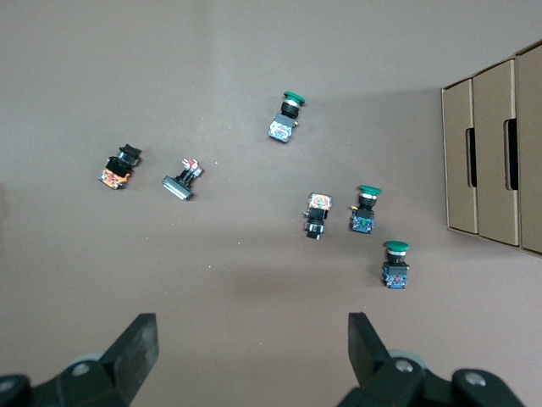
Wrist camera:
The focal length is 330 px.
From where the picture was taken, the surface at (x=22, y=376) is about 10 cm away.
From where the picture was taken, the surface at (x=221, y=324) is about 59 cm away.
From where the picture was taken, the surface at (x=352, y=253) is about 58 cm away.
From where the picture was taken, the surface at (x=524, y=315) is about 59 cm away.
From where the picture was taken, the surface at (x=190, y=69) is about 55 cm away.
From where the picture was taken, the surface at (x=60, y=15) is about 54 cm away.
